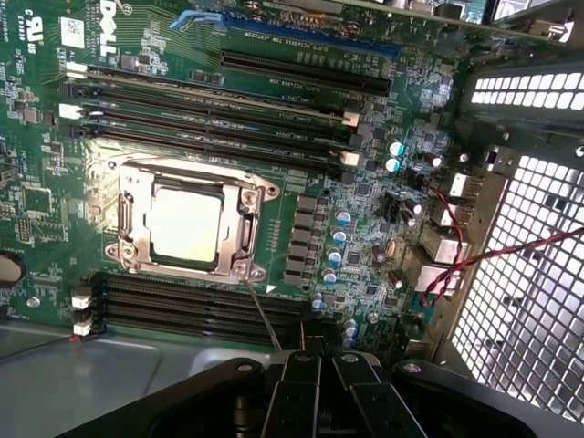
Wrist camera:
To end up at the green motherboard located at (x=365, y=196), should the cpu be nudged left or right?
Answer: right
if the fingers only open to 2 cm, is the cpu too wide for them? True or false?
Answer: True
